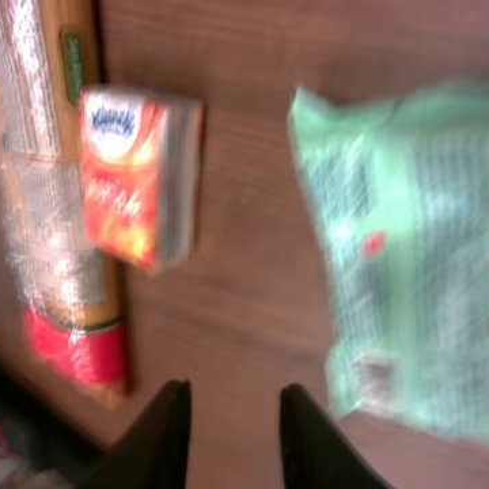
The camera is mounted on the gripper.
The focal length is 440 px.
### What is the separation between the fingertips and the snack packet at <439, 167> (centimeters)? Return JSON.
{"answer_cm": 8.6}

